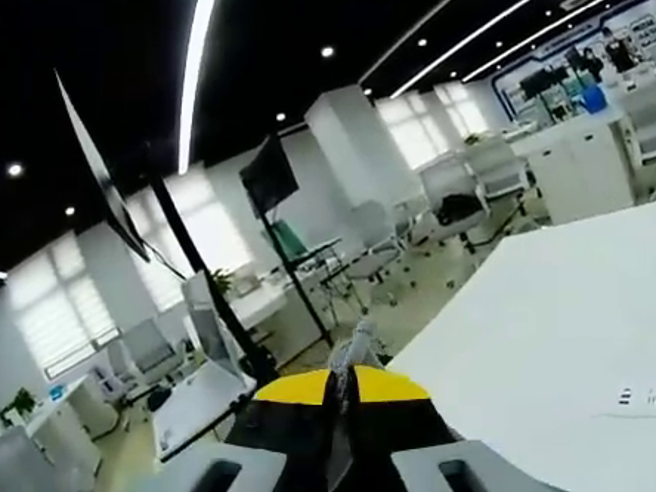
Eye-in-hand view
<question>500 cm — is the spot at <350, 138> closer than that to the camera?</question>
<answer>yes</answer>
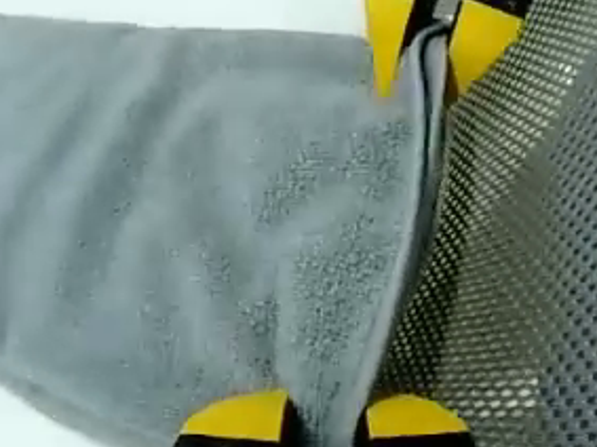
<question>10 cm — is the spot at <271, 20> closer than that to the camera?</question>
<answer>no</answer>
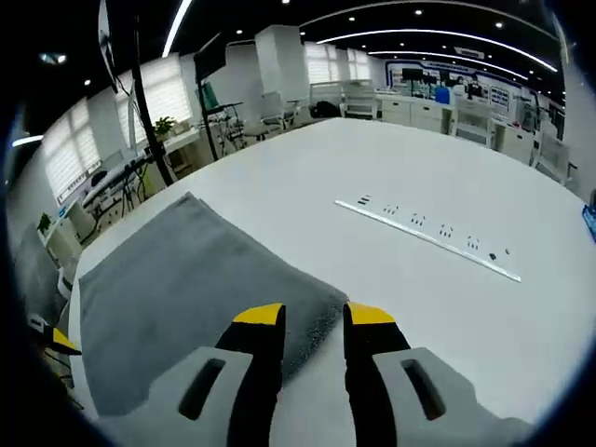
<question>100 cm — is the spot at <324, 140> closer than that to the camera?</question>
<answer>yes</answer>
